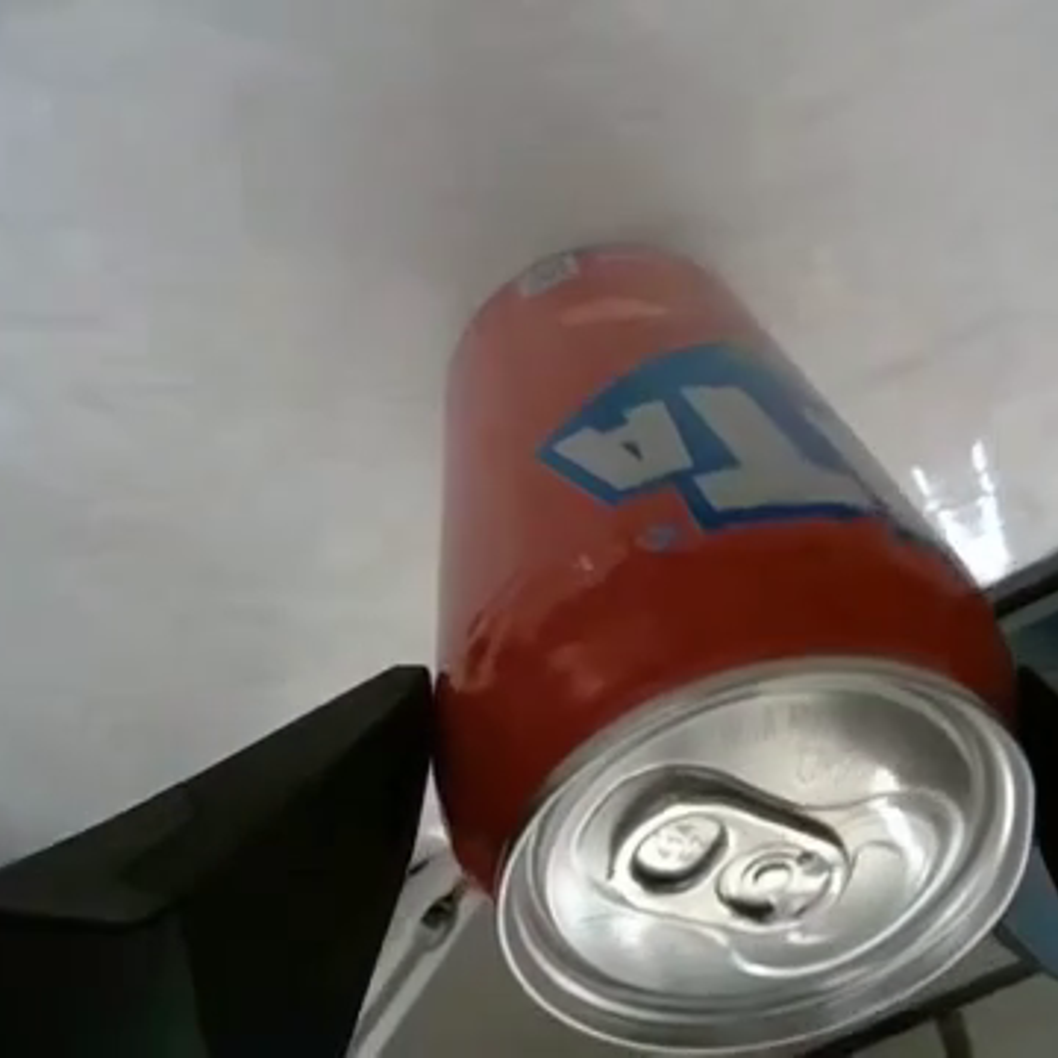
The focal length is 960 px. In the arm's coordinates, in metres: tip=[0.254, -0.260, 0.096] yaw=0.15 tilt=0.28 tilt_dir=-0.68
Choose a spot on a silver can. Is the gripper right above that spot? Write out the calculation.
Silver can: pixel (771, 853)
Spot straight below the gripper: (714, 705)
Error right in the image ~ 0.000 m
Error up in the image ~ 0.000 m
Image right, in the arm's axes = (cos(yaw), sin(yaw)) = (cos(0.15), sin(0.15)) = (0.989, 0.149)
Image up, in the arm's axes = (-sin(yaw), cos(yaw)) = (-0.149, 0.989)
Move = error right * image right + error up * image up = 0.000 * (0.989, 0.149) + 0.000 * (-0.149, 0.989) = (0.000, 0.000) m
New position = tip + move = (0.254, -0.260) + (0.000, 0.000) = (0.254, -0.260) m
Length of the move = sqrt(0.000**2 + 0.000**2) = 0.000 m
Lined up (within 0.02 m)? 0.000 < 0.02, so yes
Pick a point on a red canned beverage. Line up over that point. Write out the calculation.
Red canned beverage: pixel (730, 774)
Spot straight below the gripper: (714, 705)
Error right in the image ~ -0.005 m
Error up in the image ~ 0.010 m, after correcting for the viewing angle (in raw pixels, the point is below the landing spot)
Image right, in the arm's axes = (cos(yaw), sin(yaw)) = (cos(0.15), sin(0.15)) = (0.989, 0.149)
Image up, in the arm's axes = (-sin(yaw), cos(yaw)) = (-0.149, 0.989)
Move = error right * image right + error up * image up = -0.005 * (0.989, 0.149) + 0.010 * (-0.149, 0.989) = (-0.006, 0.009) m
New position = tip + move = (0.254, -0.260) + (-0.006, 0.009) = (0.248, -0.251) m
Length of the move = sqrt((-0.006)**2 + 0.009**2) = 0.011 m
Lined up before moving (within 0.02 m)? 0.011 < 0.02, so yes
